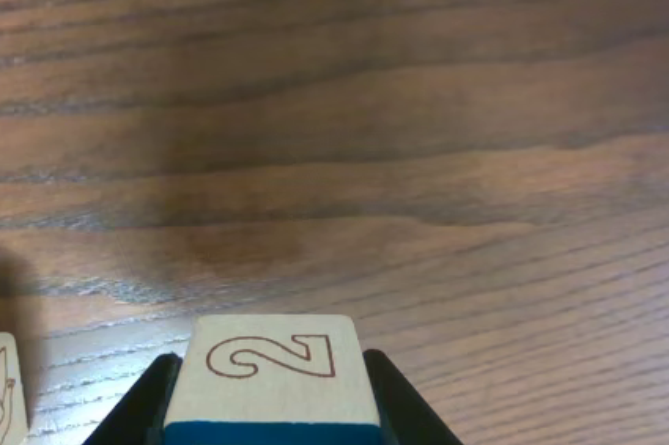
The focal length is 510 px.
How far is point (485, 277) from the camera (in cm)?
14.4
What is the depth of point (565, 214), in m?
0.145
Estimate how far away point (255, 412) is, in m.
0.074
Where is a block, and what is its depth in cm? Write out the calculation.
Pixel: (271, 420)
Edge pixels: (170, 402), (375, 402)
Apparent size = 375 − 170 = 205 px
Real size ≈ 3.0 cm
Depth = focal length × real size / apparent size = 510 × 3.0 / 205 = 7.5 cm
